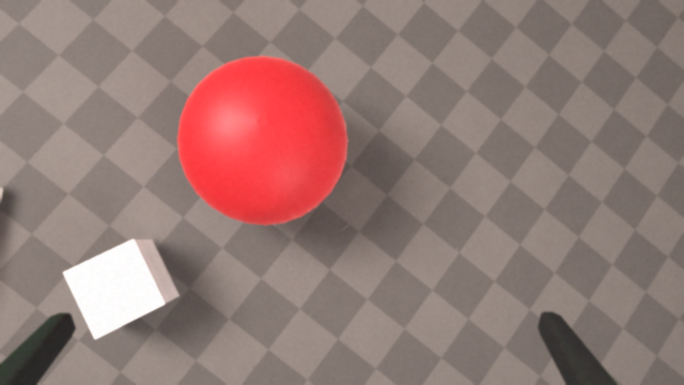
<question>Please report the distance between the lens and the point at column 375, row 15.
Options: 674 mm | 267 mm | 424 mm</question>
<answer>267 mm</answer>
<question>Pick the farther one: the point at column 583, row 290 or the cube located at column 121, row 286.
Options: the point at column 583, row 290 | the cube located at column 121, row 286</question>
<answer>the point at column 583, row 290</answer>
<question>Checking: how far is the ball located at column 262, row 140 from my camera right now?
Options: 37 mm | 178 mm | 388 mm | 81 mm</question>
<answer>178 mm</answer>
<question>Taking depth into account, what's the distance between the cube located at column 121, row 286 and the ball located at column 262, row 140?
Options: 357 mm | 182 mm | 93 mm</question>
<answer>93 mm</answer>
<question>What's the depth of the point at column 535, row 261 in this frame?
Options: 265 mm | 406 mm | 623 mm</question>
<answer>265 mm</answer>
